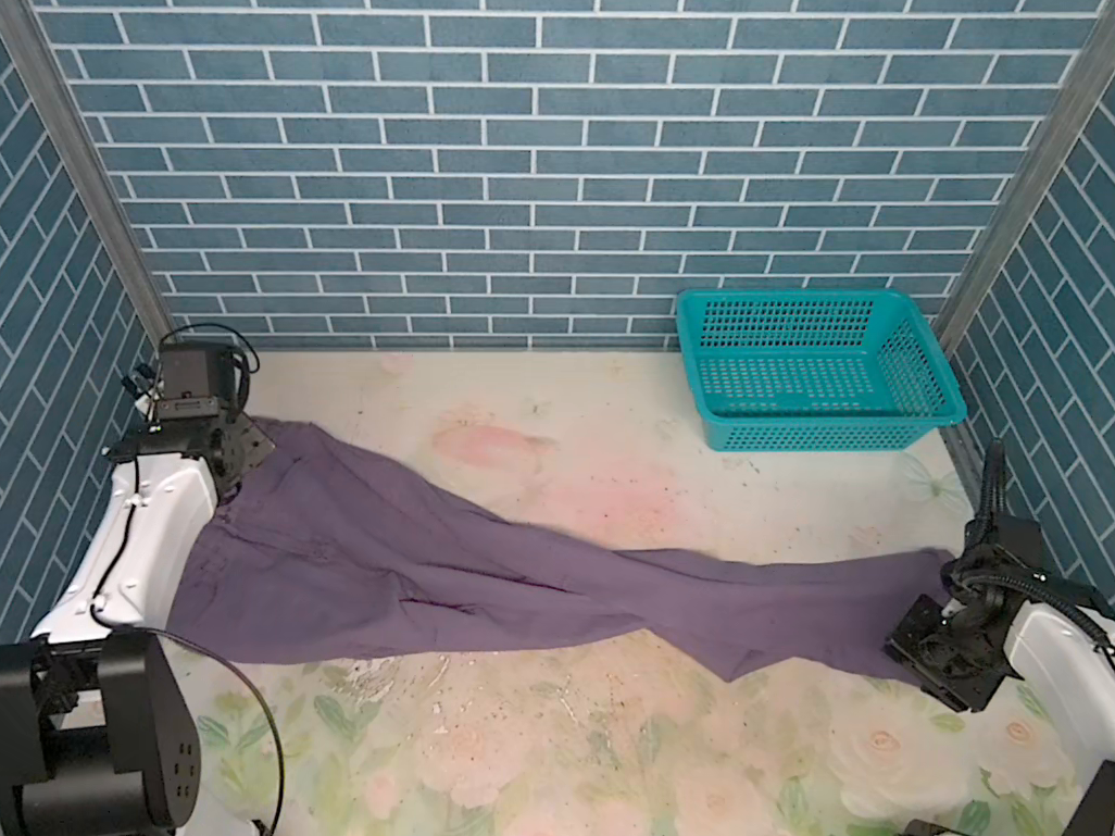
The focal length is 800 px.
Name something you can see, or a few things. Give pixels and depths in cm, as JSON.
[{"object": "teal plastic basket", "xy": [791, 369], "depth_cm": 121.7}]
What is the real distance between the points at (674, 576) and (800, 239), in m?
0.514
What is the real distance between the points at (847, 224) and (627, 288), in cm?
31.3
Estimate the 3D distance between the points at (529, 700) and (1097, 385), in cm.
74.9
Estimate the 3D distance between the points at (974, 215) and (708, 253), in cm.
35.8
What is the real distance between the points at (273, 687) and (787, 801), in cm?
56.7
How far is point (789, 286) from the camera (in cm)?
118.7
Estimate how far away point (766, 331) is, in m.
1.215
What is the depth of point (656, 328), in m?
1.250
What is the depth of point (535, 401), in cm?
116.6
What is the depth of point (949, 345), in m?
1.236
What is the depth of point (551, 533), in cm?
101.4
